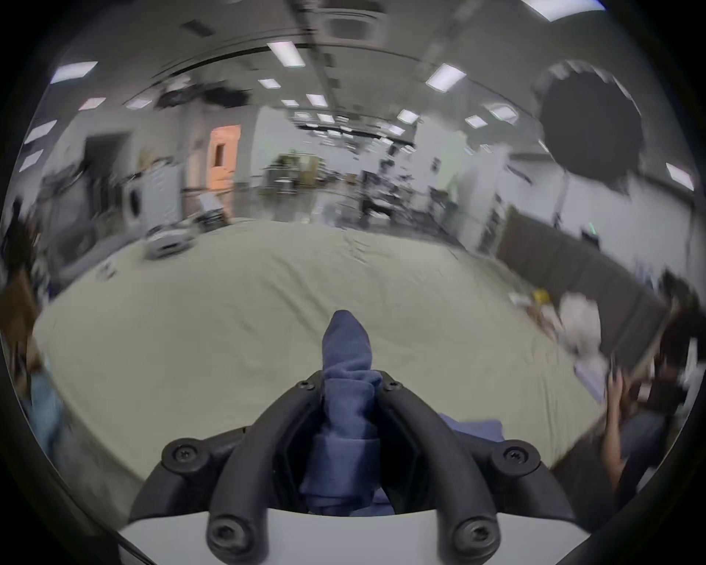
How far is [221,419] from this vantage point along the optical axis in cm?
21.2

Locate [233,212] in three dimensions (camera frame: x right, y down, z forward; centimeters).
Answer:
(-258.2, -152.7, 385.3)

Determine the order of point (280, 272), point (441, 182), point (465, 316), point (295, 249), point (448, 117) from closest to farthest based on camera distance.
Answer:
1. point (465, 316)
2. point (280, 272)
3. point (295, 249)
4. point (441, 182)
5. point (448, 117)

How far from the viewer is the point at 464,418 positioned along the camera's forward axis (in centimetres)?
26.1

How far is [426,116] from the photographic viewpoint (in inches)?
179.60

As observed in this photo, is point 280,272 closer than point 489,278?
Yes

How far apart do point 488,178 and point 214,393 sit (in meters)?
3.506

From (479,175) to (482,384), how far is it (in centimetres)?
354.1

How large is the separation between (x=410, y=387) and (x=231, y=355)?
317 mm

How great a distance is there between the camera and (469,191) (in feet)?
9.950

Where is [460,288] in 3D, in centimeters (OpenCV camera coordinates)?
(37.7, 1.9, 67.7)

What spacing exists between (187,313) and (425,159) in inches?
252.41

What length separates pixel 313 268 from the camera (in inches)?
26.08

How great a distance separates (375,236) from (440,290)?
1.841 feet

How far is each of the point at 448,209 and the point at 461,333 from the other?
168.62 inches

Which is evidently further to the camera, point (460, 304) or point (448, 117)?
point (448, 117)

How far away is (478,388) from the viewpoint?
0.313m

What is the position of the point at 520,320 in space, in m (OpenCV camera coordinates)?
(0.538, 0.122, 0.528)

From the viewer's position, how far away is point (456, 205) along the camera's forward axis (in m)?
3.587

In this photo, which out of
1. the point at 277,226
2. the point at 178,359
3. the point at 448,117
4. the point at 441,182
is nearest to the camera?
the point at 178,359

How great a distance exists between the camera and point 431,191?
11.667ft

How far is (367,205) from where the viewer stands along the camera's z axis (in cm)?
399.5

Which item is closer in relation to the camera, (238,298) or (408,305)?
(238,298)
